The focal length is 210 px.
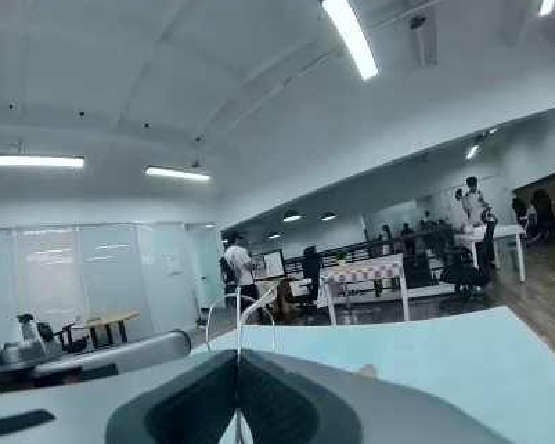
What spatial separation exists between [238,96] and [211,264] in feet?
11.369

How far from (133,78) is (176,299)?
3.743 m

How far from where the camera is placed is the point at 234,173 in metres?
4.762

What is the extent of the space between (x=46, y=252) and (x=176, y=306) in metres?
2.525

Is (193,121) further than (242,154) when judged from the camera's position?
No

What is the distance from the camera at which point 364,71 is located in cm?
198.3

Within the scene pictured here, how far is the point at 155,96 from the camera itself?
2.472 meters

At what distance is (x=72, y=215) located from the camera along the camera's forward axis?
2503 mm

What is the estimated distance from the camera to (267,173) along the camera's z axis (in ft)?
14.028

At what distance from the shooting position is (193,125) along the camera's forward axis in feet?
11.043

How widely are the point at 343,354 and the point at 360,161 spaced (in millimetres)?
3264

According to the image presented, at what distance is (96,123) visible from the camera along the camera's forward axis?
7.549ft

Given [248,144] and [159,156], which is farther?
[248,144]

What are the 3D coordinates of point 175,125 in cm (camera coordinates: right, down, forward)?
(-169.3, -172.2, 320.4)

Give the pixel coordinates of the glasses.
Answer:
(240, 322)

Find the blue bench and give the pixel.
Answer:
(461, 383)

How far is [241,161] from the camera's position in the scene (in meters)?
4.598

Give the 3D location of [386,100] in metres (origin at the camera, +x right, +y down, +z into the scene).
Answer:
(1.730, -1.896, 2.979)

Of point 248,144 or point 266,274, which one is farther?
point 248,144
